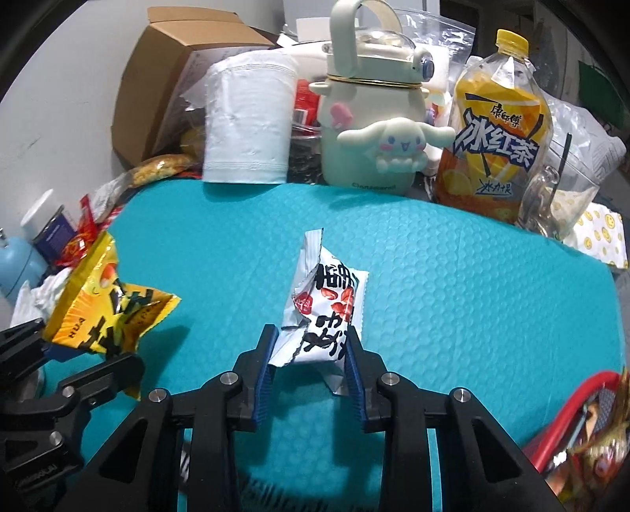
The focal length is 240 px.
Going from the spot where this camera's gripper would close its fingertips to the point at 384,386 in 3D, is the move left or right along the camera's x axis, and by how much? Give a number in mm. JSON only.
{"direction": "right", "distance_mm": 24}

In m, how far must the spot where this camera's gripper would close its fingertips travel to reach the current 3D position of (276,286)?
0.044

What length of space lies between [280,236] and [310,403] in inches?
4.56

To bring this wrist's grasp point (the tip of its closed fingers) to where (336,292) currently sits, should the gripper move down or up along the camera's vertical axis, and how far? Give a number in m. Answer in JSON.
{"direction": "up", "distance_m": 0.026}

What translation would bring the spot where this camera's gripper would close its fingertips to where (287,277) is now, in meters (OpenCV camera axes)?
(-0.016, -0.031, 0.029)

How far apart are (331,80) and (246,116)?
3.03 inches

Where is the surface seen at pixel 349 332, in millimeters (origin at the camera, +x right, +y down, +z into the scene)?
(18, 28, 106)

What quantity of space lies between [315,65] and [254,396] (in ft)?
0.917

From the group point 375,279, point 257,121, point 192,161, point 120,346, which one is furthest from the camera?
point 192,161

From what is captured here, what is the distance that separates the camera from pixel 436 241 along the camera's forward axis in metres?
0.159

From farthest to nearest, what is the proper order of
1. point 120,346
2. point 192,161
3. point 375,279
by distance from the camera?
point 192,161, point 375,279, point 120,346

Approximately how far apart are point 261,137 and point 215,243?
0.318 ft

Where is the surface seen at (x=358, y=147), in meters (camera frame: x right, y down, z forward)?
(0.035, -0.086, 0.153)

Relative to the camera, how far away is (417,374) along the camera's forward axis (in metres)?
0.118

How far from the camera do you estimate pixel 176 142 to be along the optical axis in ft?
1.034

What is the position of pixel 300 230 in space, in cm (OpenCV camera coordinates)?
(-0.7, -2.8, 17.7)

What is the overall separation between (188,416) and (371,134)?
0.598ft

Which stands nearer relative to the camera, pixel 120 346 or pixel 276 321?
pixel 120 346

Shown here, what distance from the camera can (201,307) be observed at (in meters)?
0.153

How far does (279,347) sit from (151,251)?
0.169m

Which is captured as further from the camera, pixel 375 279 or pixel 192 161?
pixel 192 161

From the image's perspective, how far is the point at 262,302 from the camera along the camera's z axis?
0.152m

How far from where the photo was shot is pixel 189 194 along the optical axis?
225mm

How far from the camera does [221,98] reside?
167mm

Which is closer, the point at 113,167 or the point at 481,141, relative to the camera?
the point at 481,141

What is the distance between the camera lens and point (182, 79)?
0.197 m

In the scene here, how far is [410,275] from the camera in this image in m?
0.149
